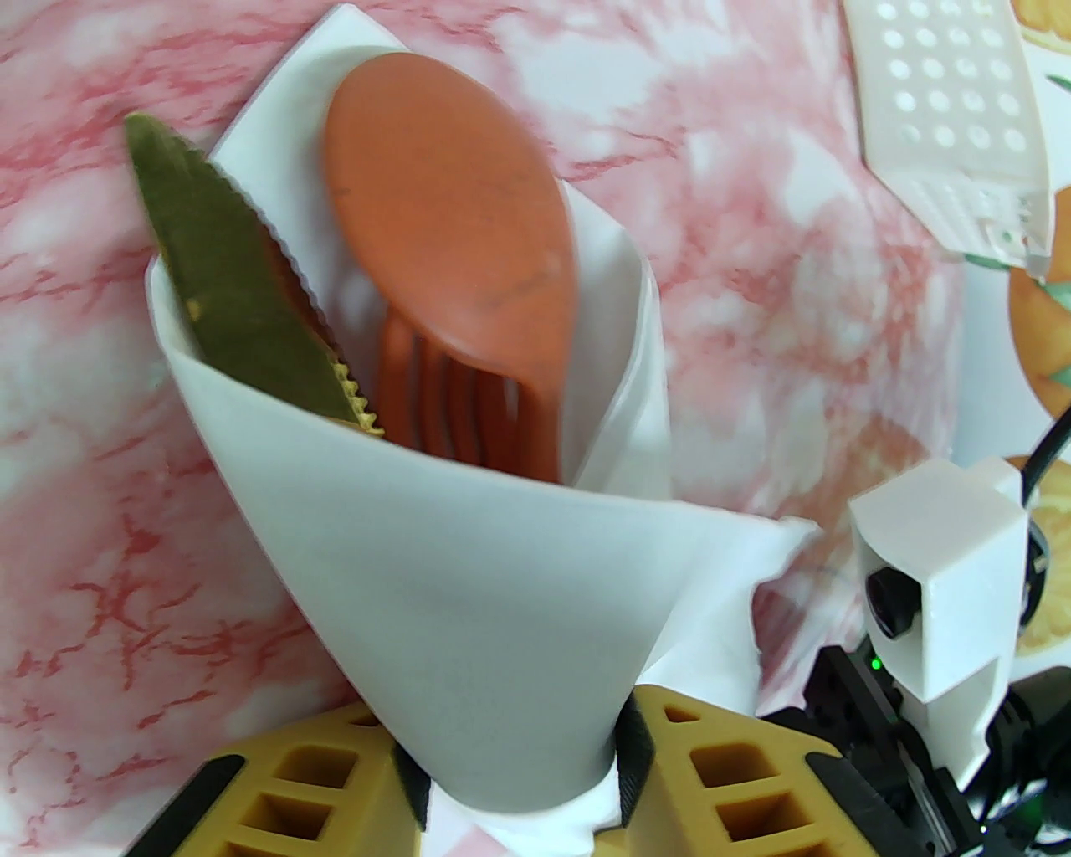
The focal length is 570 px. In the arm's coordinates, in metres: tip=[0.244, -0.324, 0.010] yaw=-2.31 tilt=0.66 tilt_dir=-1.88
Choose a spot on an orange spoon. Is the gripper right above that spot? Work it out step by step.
Orange spoon: pixel (452, 212)
Going straight down, the gripper lands at: (491, 691)
Gap right in the picture ≈ -0.013 m
Gap up in the picture ≈ 0.075 m
Picture right, in the arm's axes = (cos(yaw), sin(yaw)) = (cos(-2.31), sin(-2.31)) = (-0.674, -0.739)
Picture up, in the arm's axes = (-sin(yaw), cos(yaw)) = (0.739, -0.674)
Move = gap right × picture right + gap up × picture up = -0.013 × (-0.674, -0.739) + 0.075 × (0.739, -0.674) = (0.064, -0.041) m
New position = tip + move = (0.244, -0.324) + (0.064, -0.041) = (0.308, -0.365) m
Length of the move = √(0.064² + (-0.041)²) = 0.076 m
Lined up (within 0.02 m)? 0.076 ≥ 0.02, so no
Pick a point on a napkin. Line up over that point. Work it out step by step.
Napkin: pixel (496, 614)
Going straight down, the gripper lands at: (491, 691)
Gap right in the picture ≈ -0.015 m
Gap up in the picture ≈ 0.033 m
Picture right, in the arm's axes = (cos(yaw), sin(yaw)) = (cos(-2.31), sin(-2.31)) = (-0.674, -0.739)
Picture up, in the arm's axes = (-sin(yaw), cos(yaw)) = (0.739, -0.674)
Move = gap right × picture right + gap up × picture up = -0.015 × (-0.674, -0.739) + 0.033 × (0.739, -0.674) = (0.034, -0.011) m
New position = tip + move = (0.244, -0.324) + (0.034, -0.011) = (0.278, -0.335) m
Length of the move = √(0.034² + (-0.011)²) = 0.036 m
Lined up already (within 0.02 m)? 0.036 ≥ 0.02, so no
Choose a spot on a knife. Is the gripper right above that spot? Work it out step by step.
Knife: pixel (254, 322)
Going straight down, the gripper lands at: (491, 691)
Gap right in the picture ≈ -0.035 m
Gap up in the picture ≈ 0.063 m
Picture right, in the arm's axes = (cos(yaw), sin(yaw)) = (cos(-2.31), sin(-2.31)) = (-0.674, -0.739)
Picture up, in the arm's axes = (-sin(yaw), cos(yaw)) = (0.739, -0.674)
Move = gap right × picture right + gap up × picture up = -0.035 × (-0.674, -0.739) + 0.063 × (0.739, -0.674) = (0.070, -0.017) m
New position = tip + move = (0.244, -0.324) + (0.070, -0.017) = (0.314, -0.341) m
Length of the move = √(0.070² + (-0.017)²) = 0.072 m
Lined up (within 0.02 m)? 0.072 ≥ 0.02, so no
